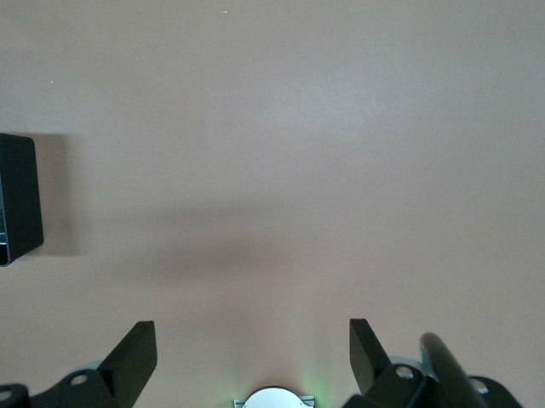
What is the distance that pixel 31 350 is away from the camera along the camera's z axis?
71.5 centimetres

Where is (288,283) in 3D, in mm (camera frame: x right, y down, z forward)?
(28, 162, 684)

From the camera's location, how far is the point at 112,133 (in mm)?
636

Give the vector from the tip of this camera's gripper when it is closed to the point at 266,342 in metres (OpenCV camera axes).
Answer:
(-0.006, 0.235, 0.543)

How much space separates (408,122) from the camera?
0.626m

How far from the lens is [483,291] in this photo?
2.236 ft

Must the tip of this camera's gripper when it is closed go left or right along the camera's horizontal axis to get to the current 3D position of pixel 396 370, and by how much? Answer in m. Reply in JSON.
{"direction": "right", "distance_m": 0.050}

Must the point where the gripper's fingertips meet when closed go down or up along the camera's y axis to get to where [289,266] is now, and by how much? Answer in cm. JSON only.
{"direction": "down", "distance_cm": 6.6}

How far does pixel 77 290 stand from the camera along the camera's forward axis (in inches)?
27.22

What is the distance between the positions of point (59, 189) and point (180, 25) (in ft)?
1.309

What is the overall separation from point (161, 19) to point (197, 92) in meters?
0.143

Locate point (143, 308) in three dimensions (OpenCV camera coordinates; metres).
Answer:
(-0.279, 0.219, 0.696)

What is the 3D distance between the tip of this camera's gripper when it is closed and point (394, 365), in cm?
7.3

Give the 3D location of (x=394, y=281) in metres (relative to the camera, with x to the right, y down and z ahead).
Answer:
(0.248, 0.159, 0.680)

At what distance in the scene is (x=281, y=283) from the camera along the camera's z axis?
2.244 feet

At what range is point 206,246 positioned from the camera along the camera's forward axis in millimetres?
672

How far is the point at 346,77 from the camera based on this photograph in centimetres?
61.4

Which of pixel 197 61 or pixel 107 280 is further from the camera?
pixel 107 280

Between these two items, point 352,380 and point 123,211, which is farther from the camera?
point 352,380

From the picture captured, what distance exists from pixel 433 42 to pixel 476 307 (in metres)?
0.540

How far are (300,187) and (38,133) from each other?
521mm

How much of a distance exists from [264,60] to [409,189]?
1.224 feet

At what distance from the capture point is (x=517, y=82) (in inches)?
24.04

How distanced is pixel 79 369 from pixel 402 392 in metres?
0.838

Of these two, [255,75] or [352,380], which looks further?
[352,380]
